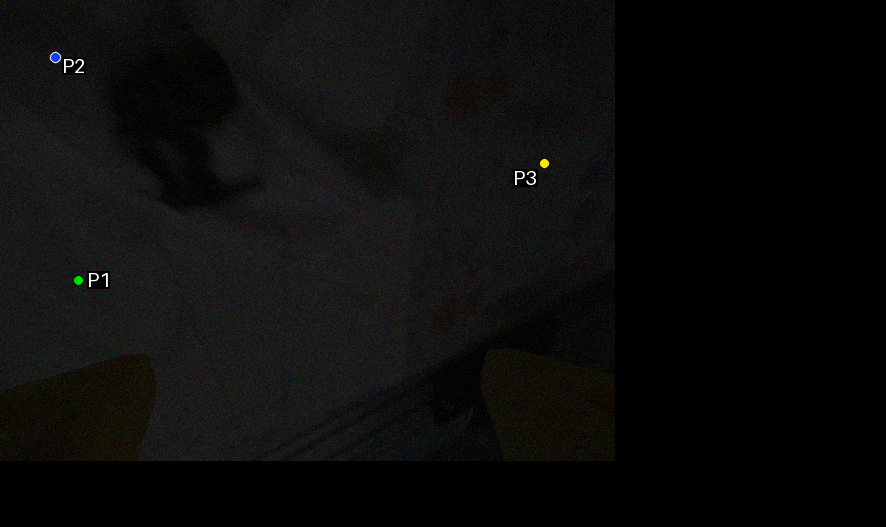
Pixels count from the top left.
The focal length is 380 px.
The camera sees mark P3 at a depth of 36 centimeters.
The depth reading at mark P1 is 20 centimeters.
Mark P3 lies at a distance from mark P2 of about 39 centimeters.
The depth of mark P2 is 16 centimeters.
